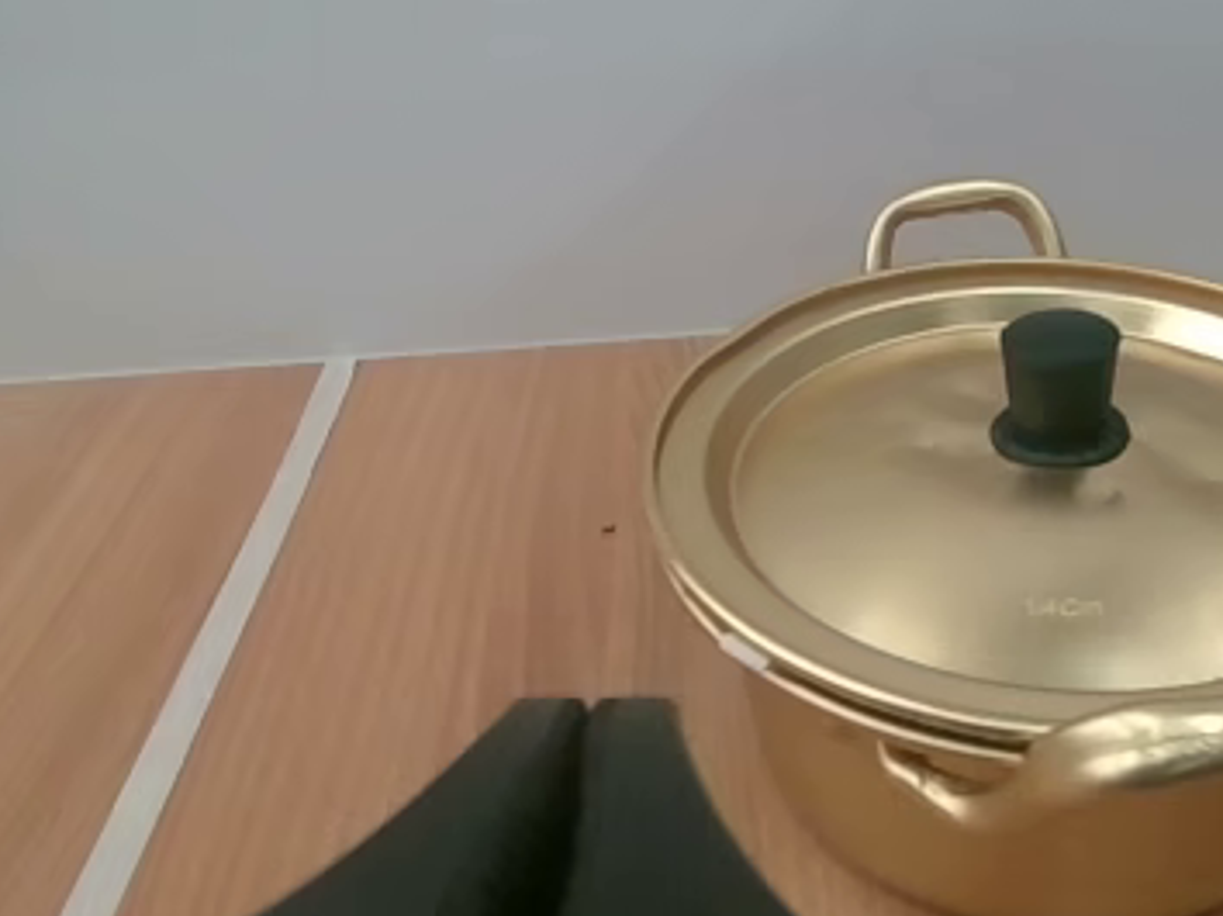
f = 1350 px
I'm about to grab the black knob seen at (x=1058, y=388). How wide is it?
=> about 0.021 metres
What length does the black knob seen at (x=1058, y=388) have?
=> about 0.032 metres
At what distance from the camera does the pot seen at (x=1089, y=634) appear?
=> about 0.232 metres
